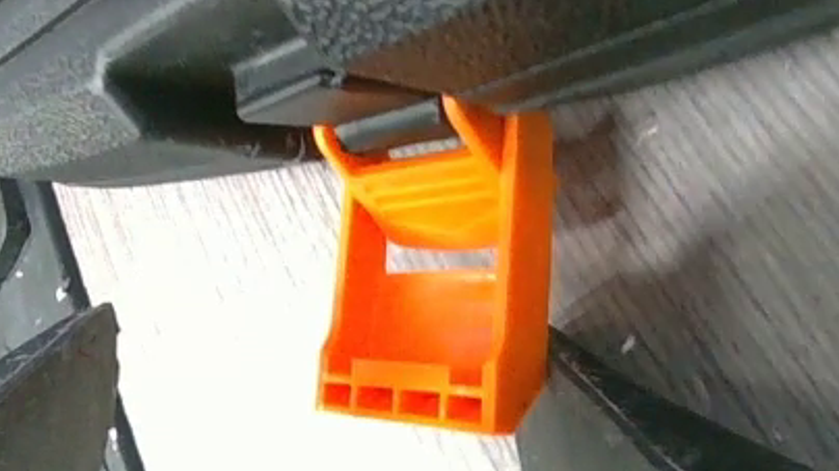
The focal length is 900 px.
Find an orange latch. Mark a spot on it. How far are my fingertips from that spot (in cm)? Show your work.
Where the fingertips would meet: at (310, 333), depth ~ 14.9 cm
Orange latch: at (437, 343), depth ~ 13.1 cm
Ahead = object depth - fingertip depth = 13.1 - 14.9 = -1.8 cm
Right of the fingertips ~ 1.9 cm
Down from the fingertips ~ -0.1 cm
Straight-line distance = sqrt(ahead**2 + right**2 + down**2) = sqrt((-1.8)**2 + 1.9**2 + (-0.1)**2) = 2.6 cm
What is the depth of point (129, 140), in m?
0.135
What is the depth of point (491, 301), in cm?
12.8
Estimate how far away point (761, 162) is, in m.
0.120
